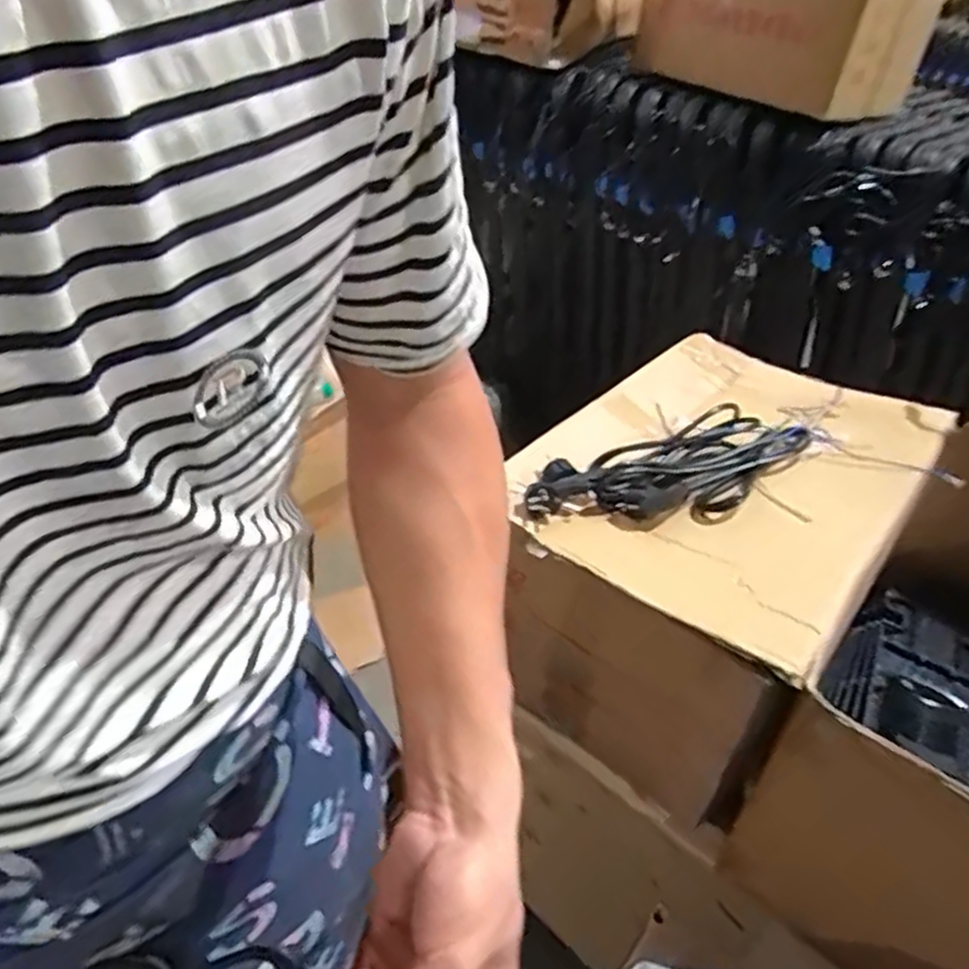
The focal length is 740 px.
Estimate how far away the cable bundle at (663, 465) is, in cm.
78.7
